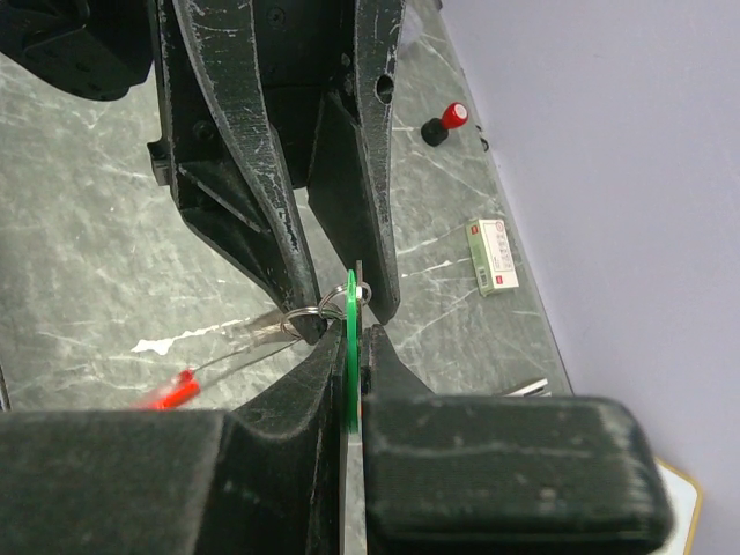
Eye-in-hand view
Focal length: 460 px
- Next, the distance between the surface at column 470, row 135 and the surface at column 704, row 47. Measure in centimetres.
- Roughly 34.1 cm in a straight line.
- does the surface at column 568, row 356 sit further than 30 cm away from the lens
(Y/N)
- Y
- Depth estimate for the surface at column 234, row 28, please. Measure in centimetres.
- Looks like 12.6 cm.
- The surface at column 331, row 118 is how far from the camera, in centimetres?
- Depth: 17.4 cm.
- how about the surface at column 646, row 133, is it farther than 40 cm from the camera
(Y/N)
- Y
- What distance is the surface at column 704, row 47 from the camera at, in centimetres?
- It's 53.3 cm away.
- Which has more distance from the camera: the surface at column 141, row 251 or the surface at column 470, row 135?
- Probably the surface at column 470, row 135.
- I need the actual distance from the surface at column 141, row 251 to the surface at column 646, row 133, not the on-screen one. Measure in centimetres.
- Roughly 64.7 cm in a straight line.
